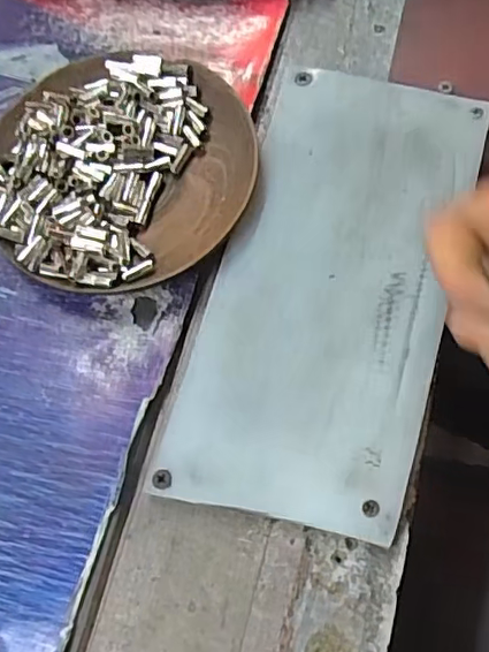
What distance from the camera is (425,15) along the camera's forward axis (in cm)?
31.7

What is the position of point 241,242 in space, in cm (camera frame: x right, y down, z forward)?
(-0.1, -3.4, 27.2)

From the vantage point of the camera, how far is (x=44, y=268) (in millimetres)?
264

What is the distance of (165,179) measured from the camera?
290mm

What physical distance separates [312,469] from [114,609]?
3.46 inches

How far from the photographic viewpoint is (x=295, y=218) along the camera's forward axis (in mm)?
274

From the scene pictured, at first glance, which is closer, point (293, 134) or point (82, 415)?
point (82, 415)

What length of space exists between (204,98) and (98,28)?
0.079 meters

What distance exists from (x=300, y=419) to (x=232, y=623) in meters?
0.077

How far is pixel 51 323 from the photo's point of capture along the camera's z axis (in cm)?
27.5

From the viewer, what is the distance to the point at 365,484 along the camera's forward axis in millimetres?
231

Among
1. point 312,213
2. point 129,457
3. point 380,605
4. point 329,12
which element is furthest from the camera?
point 329,12

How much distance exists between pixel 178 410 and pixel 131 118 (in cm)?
13.1

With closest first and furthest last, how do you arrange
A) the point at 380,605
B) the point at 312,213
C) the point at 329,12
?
the point at 380,605 < the point at 312,213 < the point at 329,12

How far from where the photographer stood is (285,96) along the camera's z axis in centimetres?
29.9

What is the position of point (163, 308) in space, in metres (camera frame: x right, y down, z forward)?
(-0.033, -0.007, 0.272)

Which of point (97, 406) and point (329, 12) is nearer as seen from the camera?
point (97, 406)

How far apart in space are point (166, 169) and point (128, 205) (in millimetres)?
24

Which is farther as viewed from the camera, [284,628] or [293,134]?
[293,134]

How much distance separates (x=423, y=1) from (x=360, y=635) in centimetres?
29.0

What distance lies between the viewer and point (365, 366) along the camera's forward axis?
0.247 metres

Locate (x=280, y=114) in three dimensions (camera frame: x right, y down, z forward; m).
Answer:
(0.017, -0.095, 0.295)

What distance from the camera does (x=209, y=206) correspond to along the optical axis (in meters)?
0.280
